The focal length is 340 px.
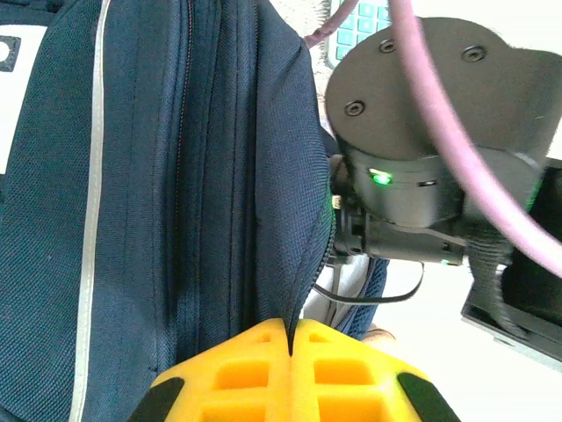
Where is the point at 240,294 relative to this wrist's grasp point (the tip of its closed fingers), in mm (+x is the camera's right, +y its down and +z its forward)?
(-16, -8, 16)

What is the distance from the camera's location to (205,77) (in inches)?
4.87

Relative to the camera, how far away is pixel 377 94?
0.11 metres

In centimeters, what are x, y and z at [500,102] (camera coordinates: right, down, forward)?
(6.0, -3.0, 9.3)

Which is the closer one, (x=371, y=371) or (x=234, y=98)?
(x=371, y=371)

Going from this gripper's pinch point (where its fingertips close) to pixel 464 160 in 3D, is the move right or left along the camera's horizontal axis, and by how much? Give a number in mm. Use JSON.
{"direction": "right", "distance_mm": 46}

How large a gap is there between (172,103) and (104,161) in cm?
4.1

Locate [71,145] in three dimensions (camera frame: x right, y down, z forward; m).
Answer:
(-0.097, -0.030, 0.155)

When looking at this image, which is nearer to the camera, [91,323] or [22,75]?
[91,323]

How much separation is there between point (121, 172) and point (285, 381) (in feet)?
0.35

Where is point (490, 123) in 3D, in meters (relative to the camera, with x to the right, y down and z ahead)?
(0.056, -0.024, 0.092)

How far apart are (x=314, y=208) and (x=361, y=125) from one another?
0.03 metres

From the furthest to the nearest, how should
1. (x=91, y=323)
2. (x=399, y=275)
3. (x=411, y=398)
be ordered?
(x=399, y=275), (x=91, y=323), (x=411, y=398)

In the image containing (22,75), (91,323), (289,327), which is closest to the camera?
(289,327)

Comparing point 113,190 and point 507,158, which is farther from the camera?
point 113,190

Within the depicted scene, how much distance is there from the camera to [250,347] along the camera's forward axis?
75mm

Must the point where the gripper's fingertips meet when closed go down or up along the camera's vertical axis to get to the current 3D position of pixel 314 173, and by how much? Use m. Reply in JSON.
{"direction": "up", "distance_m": 0.045}

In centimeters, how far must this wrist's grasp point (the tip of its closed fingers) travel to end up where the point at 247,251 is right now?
3.2

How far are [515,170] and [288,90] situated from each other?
70mm

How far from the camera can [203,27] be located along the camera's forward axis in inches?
4.98

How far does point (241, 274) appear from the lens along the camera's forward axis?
0.11 meters

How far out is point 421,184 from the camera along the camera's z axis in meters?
0.11

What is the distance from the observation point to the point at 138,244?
0.12 meters

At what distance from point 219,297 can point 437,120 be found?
0.09 meters

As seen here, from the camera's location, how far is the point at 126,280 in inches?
4.91

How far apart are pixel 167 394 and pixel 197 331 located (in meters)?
0.06

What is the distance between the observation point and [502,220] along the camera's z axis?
9.0 cm
